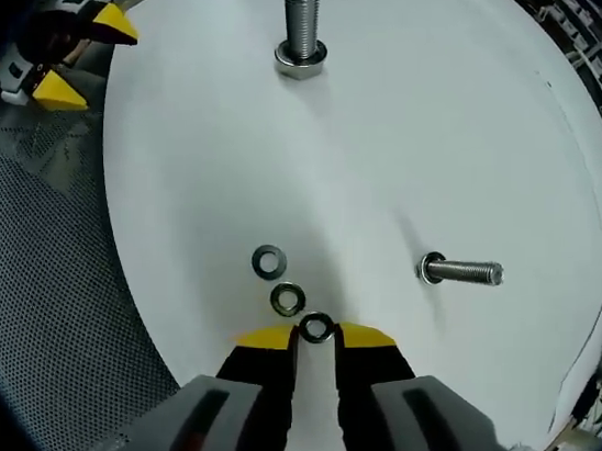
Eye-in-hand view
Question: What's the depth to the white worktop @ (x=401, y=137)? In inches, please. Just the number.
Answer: 5.4

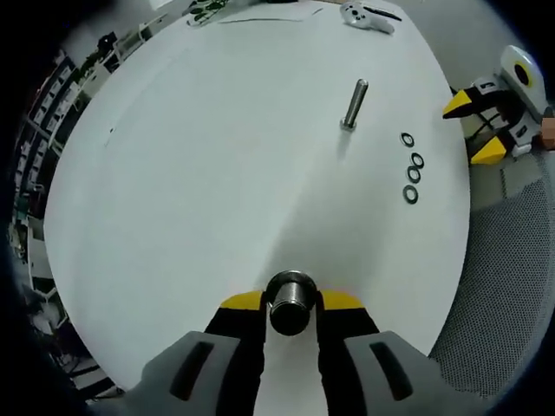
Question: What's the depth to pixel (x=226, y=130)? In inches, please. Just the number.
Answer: 7.0

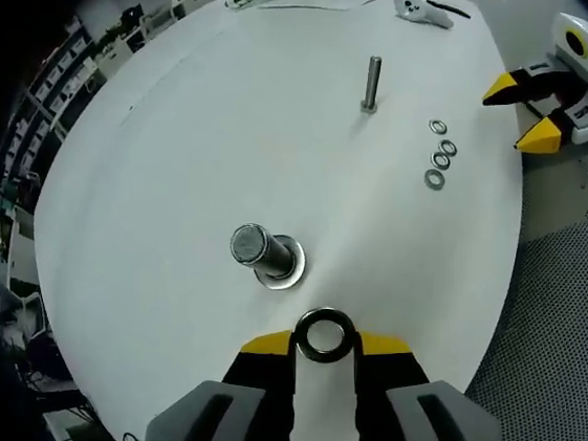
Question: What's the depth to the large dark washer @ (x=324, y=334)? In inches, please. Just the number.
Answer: 5.3

